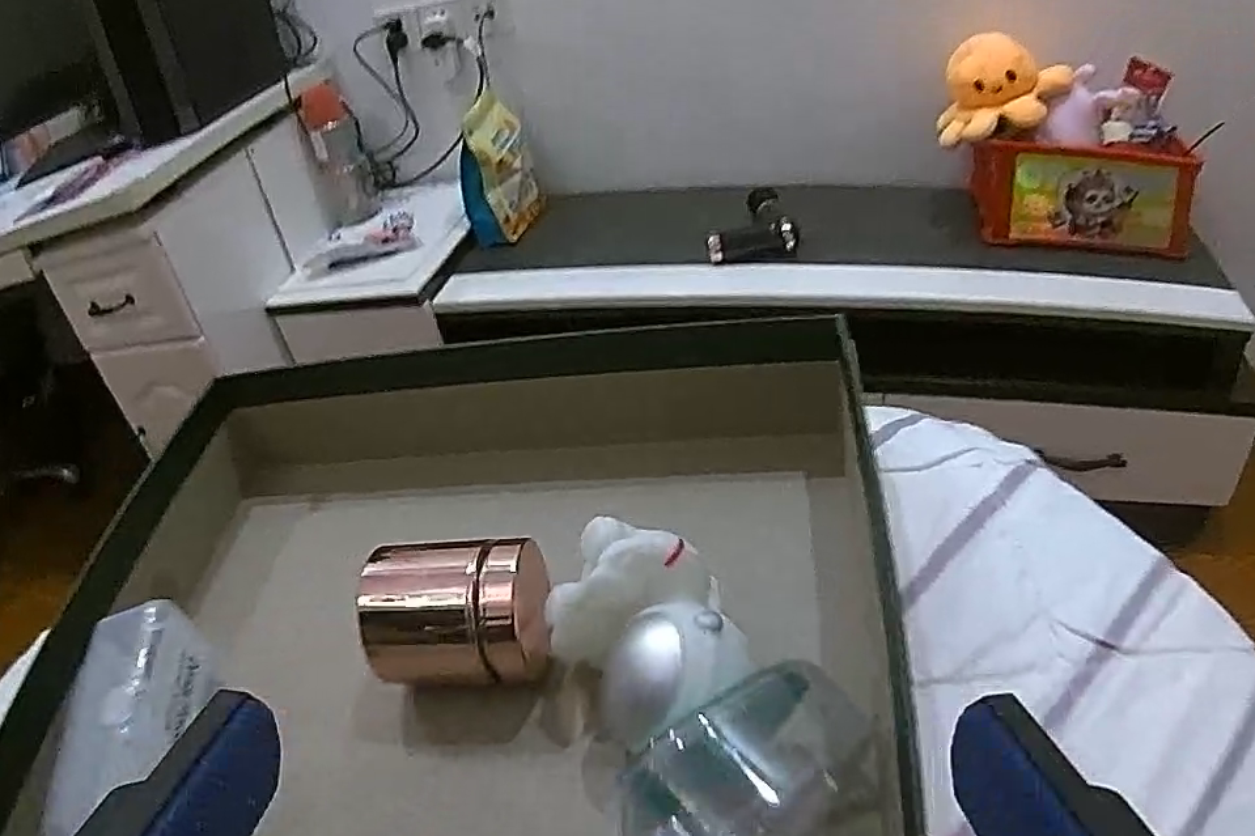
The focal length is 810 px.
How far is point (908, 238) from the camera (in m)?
1.059
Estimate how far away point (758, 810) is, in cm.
16.1
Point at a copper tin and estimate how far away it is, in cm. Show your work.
Pixel: (454, 612)
Edge pixels: (358, 617), (542, 610)
Apparent span = √((542 − 358)² + (617 − 610)²) = 184 px
True span ≈ 5.8 cm
Depth = focal length × true span ÷ apparent span = 810 × 5.8 ÷ 184 = 25.5 cm
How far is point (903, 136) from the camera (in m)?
1.145
